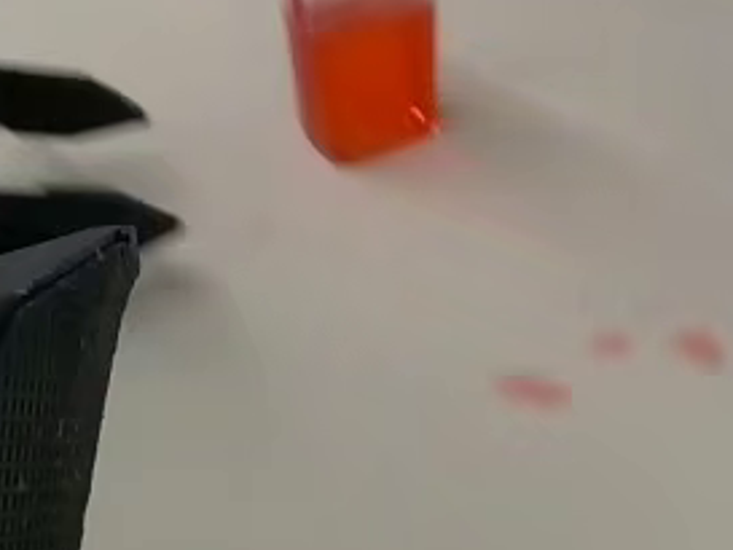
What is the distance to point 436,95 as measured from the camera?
1.543 ft

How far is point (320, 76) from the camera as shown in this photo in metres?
0.434

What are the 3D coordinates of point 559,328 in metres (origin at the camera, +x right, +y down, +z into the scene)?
(0.068, 0.019, 0.379)

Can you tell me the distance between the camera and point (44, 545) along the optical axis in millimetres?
81

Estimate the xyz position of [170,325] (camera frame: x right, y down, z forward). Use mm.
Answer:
(-71, 18, 386)

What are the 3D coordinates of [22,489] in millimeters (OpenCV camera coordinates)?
(-24, 15, 76)

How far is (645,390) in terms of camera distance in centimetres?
35.4

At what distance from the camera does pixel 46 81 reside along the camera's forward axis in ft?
1.409

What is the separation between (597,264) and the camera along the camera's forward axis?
0.403 m

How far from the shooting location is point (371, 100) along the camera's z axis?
17.63 inches

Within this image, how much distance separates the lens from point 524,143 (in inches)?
18.32

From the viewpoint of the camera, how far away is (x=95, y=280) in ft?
0.306
